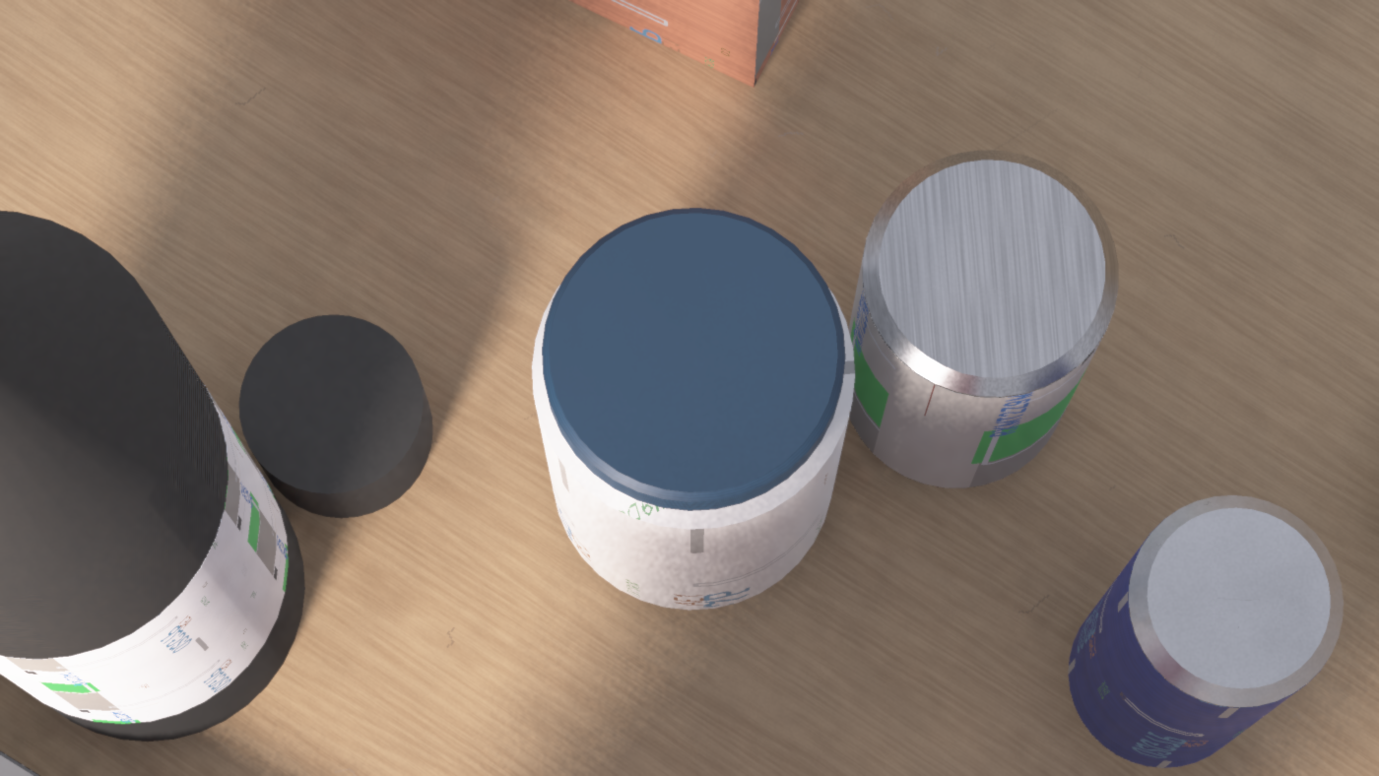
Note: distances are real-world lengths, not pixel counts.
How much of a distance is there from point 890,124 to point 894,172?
0.050 feet

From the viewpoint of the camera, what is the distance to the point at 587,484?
77.8cm

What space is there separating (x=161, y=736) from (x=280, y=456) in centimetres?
8.7

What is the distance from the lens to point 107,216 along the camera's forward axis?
0.927m

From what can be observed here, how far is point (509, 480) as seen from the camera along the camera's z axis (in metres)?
0.908

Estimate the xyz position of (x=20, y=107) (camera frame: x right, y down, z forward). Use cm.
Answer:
(-20.1, -8.4, 93.5)

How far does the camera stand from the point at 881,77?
3.077ft

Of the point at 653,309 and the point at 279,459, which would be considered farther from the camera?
the point at 279,459

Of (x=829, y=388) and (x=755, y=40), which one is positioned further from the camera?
(x=755, y=40)

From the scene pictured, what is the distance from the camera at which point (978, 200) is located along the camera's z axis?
2.629 feet

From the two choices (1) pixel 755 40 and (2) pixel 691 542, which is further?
(1) pixel 755 40

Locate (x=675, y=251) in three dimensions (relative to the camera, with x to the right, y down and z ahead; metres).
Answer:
(-0.004, -0.034, 0.773)

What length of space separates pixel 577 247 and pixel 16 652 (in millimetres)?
253

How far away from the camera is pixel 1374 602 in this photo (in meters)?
0.900

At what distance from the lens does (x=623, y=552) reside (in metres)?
0.832

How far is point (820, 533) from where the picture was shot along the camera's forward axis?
0.905m

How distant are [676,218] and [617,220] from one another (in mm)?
154
